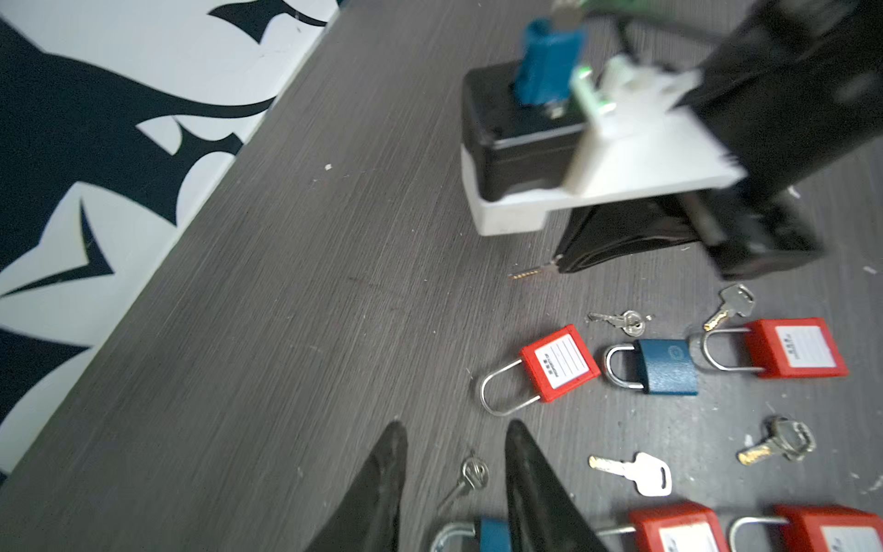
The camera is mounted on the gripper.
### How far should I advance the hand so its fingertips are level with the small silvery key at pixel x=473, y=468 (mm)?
74 mm.

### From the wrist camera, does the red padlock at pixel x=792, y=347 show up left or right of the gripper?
Right.

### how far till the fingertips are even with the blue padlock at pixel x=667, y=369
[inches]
4.2 in.

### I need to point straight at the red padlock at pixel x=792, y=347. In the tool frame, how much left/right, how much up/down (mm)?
Right: 246 mm / down: 63 mm.

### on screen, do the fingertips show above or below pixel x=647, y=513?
Above.

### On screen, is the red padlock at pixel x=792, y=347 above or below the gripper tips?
Above.

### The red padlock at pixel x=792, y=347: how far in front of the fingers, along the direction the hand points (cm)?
10.8 cm.

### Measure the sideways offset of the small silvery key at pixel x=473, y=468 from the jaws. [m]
Right: 0.017 m.

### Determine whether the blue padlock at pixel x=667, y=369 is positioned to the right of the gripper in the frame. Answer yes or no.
Yes.

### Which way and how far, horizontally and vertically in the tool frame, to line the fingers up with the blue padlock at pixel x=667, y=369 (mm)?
Right: 159 mm / down: 79 mm.

